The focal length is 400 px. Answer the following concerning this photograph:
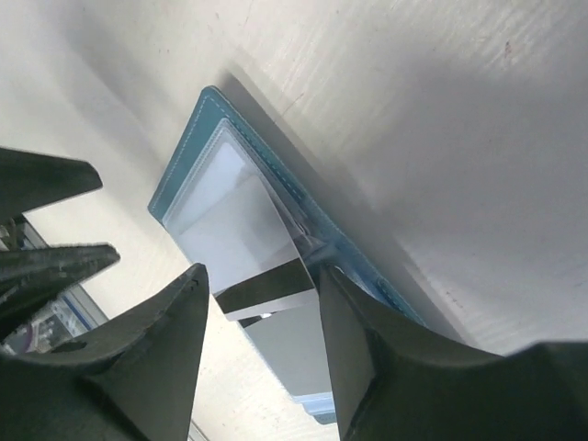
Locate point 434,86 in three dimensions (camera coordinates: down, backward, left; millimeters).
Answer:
(-41, -126, -43)

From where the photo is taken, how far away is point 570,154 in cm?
11.4

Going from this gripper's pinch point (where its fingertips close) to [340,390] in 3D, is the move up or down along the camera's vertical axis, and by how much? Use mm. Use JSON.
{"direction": "down", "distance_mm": 28}

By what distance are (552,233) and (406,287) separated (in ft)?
0.177

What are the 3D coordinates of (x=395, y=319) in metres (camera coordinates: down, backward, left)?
(0.023, -0.094, -0.023)

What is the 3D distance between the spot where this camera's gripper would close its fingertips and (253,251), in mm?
37

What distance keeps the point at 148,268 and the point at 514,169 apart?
227mm

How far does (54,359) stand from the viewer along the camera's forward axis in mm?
59

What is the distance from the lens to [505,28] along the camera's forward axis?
0.362 ft

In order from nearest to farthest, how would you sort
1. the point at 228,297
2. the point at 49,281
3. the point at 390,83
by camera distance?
1. the point at 390,83
2. the point at 49,281
3. the point at 228,297

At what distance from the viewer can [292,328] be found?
0.196 meters

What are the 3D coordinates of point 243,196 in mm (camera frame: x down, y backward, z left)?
(-11, -177, 23)

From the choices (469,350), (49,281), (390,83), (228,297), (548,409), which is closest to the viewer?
(548,409)

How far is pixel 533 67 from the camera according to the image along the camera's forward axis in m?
0.111

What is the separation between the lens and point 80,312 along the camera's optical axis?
38.6cm

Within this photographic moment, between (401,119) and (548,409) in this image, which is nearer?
(548,409)

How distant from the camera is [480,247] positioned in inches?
5.44

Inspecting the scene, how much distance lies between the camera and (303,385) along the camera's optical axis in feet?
0.703

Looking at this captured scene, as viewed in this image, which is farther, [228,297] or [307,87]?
[228,297]

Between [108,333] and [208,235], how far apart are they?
124 millimetres

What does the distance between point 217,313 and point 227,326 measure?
0.034 feet

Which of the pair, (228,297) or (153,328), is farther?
(228,297)

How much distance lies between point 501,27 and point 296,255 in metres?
0.104

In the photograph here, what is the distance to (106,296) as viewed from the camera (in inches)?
12.90

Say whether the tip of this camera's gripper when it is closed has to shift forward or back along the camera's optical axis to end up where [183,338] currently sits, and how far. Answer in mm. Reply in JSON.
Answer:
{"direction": "back", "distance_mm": 48}

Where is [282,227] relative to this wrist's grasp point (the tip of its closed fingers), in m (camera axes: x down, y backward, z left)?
(-0.016, -0.019, -0.007)
